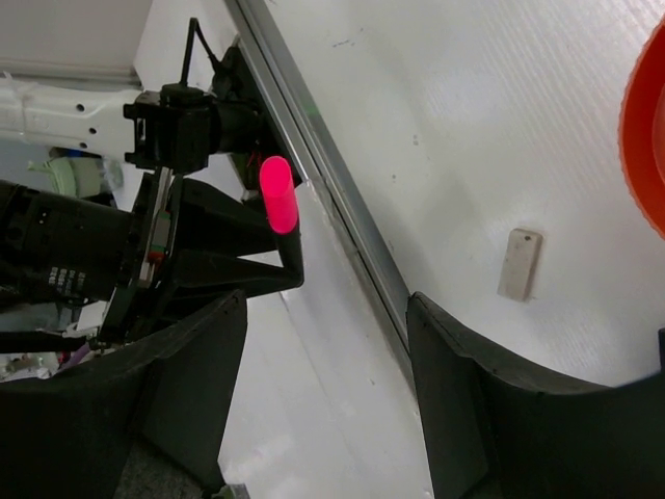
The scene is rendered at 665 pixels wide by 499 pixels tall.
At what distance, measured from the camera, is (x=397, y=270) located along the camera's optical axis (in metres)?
0.405

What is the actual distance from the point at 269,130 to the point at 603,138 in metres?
0.338

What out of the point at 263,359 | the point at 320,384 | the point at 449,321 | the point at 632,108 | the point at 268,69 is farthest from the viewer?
the point at 263,359

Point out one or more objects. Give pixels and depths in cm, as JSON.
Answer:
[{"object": "eraser", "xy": [520, 263], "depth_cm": 30.6}]

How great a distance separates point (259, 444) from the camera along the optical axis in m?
0.686

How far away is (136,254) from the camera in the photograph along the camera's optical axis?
212 millimetres

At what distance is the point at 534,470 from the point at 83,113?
44.0 centimetres

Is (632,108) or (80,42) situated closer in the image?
(632,108)

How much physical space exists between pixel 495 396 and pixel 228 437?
0.818 m

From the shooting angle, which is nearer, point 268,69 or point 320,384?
point 268,69

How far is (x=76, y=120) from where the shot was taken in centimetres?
37.1

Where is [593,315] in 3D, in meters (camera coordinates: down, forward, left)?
(0.049, 0.287, -0.179)

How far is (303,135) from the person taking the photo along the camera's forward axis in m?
0.457

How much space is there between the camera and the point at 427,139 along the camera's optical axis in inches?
13.84

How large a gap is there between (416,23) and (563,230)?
204 millimetres

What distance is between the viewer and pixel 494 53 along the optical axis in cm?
29.9

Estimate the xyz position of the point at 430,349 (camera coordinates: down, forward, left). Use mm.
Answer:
(27, 107, -23)

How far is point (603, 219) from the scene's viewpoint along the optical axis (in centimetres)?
27.1
